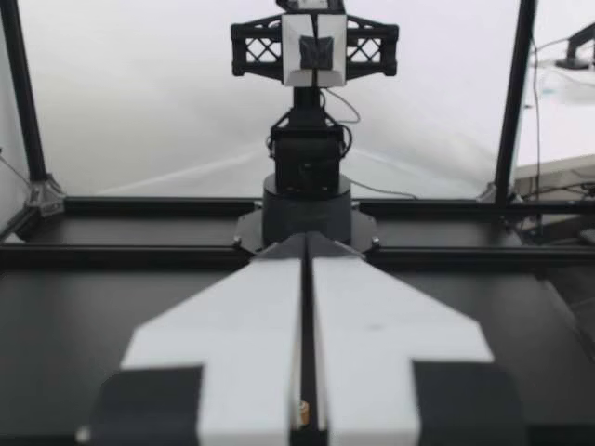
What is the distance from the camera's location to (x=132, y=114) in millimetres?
921

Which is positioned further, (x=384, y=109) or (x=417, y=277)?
(x=384, y=109)

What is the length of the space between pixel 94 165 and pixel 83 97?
11.2cm

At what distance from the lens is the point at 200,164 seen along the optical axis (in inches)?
38.01

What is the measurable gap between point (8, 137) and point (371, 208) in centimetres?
54.3

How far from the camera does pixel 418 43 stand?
0.882 meters

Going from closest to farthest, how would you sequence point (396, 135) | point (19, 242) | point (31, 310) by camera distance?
point (31, 310) < point (19, 242) < point (396, 135)

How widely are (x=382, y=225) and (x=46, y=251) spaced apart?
1.523 feet

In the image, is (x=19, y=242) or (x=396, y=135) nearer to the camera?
(x=19, y=242)

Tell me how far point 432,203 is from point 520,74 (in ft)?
0.753

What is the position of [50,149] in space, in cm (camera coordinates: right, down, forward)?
(-41.7, -11.1, 93.1)

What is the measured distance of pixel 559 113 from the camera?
1.360 metres

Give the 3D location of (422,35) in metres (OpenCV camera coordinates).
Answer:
(0.158, -0.273, 0.877)

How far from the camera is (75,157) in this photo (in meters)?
0.941

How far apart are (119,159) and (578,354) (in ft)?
2.352

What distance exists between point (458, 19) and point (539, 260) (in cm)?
36.8

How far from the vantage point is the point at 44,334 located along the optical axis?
0.646 m

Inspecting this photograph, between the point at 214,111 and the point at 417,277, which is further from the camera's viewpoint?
the point at 214,111

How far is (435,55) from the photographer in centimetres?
89.0

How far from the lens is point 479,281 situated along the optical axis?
74.2 centimetres

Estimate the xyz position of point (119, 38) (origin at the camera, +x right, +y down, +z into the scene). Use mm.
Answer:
(-287, -266, 867)

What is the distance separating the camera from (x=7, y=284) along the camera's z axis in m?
0.734

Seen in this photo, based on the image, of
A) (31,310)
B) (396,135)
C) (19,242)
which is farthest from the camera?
(396,135)
